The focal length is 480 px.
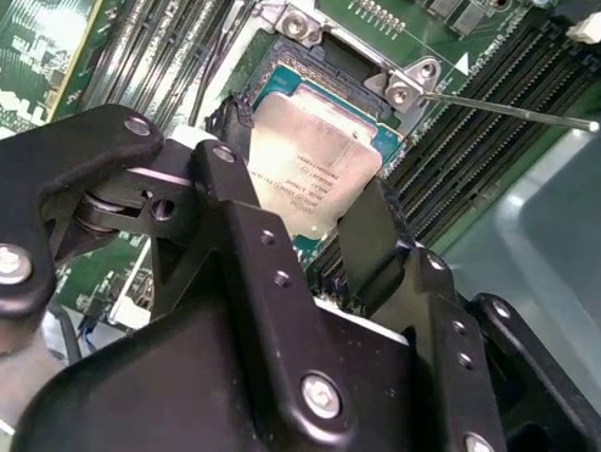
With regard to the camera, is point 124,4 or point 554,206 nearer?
point 124,4

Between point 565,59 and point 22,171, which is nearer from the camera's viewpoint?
point 22,171

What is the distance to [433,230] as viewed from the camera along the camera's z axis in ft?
0.714

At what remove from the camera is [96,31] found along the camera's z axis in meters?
0.143

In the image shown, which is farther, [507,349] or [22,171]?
[507,349]

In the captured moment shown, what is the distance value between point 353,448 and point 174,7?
0.150 m

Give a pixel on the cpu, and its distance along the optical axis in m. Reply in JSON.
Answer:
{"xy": [312, 172], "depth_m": 0.149}

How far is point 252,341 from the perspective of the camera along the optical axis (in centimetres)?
6.9

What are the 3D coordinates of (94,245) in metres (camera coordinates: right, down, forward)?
(-0.043, 0.004, 0.097)

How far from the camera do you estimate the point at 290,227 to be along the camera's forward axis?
16.0 cm

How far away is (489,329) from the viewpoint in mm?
113

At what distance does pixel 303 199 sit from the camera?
6.07 inches

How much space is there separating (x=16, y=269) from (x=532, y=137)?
0.615ft

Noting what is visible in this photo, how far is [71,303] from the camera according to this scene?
237 millimetres

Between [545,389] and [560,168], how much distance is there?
0.416ft

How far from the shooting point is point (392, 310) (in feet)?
0.380

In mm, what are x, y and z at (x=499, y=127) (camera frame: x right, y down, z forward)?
(77, -38, 190)
